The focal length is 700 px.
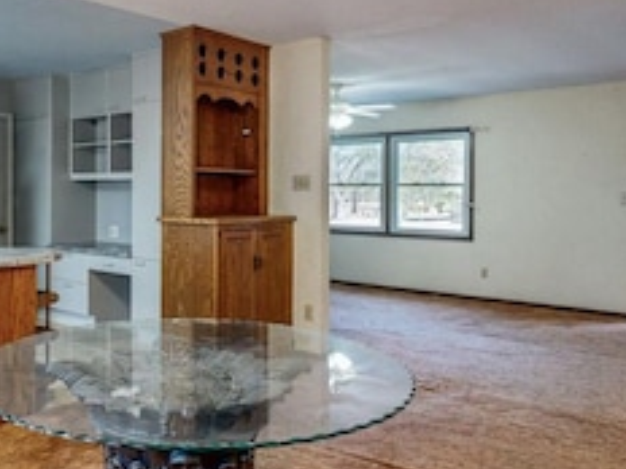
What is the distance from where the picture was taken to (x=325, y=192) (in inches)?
209

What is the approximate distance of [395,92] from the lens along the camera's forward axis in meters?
7.80

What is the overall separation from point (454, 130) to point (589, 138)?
1368mm

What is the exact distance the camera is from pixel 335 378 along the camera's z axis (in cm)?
227

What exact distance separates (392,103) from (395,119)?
0.36 m

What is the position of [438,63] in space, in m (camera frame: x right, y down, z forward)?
(0.98, -1.44, 6.13)

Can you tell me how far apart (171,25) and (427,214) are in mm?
4817

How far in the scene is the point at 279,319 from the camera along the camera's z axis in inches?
209

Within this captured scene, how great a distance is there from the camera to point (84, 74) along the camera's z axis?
6.14m

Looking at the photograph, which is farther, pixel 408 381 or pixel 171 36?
pixel 171 36

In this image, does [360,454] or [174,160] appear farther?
[174,160]

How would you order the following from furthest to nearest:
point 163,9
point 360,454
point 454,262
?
point 454,262
point 163,9
point 360,454

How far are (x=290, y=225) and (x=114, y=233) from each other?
6.78 feet

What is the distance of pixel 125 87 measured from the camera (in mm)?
5811

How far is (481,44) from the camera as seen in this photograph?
543 cm

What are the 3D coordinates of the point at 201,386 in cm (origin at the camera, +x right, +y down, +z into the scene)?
(-34, 45, 209)

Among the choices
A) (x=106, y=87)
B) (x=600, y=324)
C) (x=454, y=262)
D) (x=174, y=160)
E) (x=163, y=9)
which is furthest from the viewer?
(x=454, y=262)

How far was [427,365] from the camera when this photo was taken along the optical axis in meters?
5.25

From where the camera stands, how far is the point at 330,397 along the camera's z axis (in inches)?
81.1

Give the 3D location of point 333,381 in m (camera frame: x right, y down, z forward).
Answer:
(0.04, 0.44, 2.23)

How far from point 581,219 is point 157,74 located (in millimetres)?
4561

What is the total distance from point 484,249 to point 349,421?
6.65 meters

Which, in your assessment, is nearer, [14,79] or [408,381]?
[408,381]
